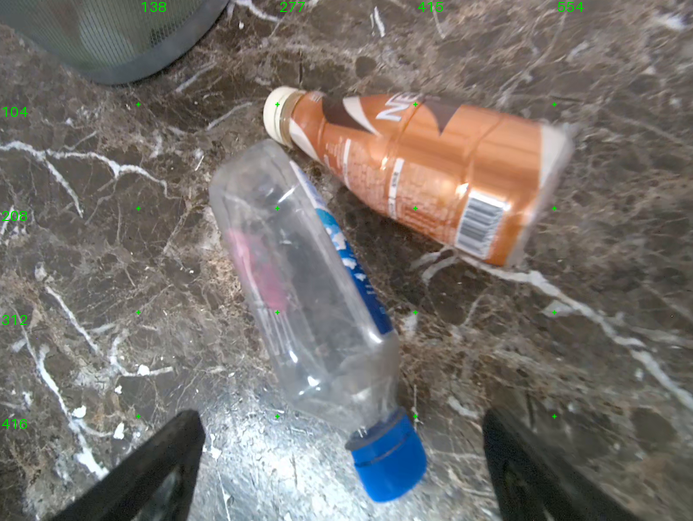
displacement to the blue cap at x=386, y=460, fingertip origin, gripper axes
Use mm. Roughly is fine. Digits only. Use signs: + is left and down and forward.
-19, +36, +10

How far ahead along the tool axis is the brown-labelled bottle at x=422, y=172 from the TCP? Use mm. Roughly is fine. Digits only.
61

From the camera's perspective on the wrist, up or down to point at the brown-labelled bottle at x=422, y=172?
up

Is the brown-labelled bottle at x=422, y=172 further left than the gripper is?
no

